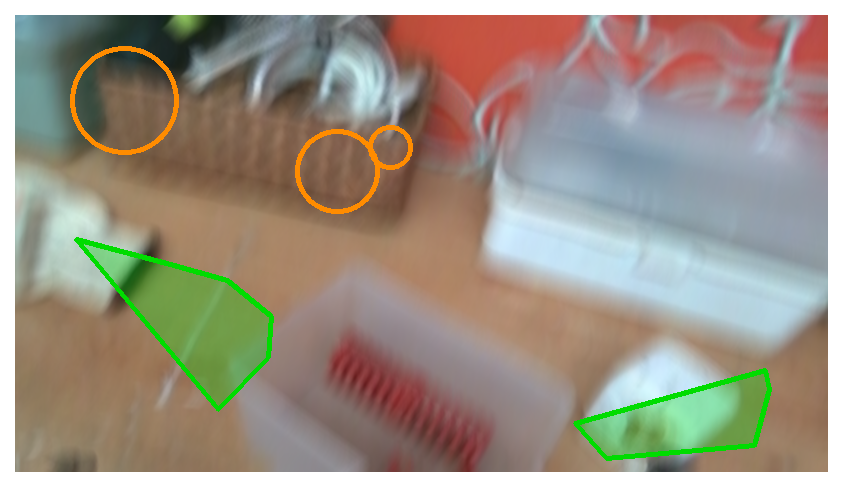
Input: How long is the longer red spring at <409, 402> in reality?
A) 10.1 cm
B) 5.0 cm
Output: A)
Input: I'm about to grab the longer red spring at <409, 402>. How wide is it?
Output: 2.8 cm
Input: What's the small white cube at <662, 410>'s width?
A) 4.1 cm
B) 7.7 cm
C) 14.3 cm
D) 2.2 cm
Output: B)
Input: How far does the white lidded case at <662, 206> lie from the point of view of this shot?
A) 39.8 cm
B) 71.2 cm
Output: A)
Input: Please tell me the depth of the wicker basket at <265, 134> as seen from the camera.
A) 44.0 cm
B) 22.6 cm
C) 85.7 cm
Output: A)
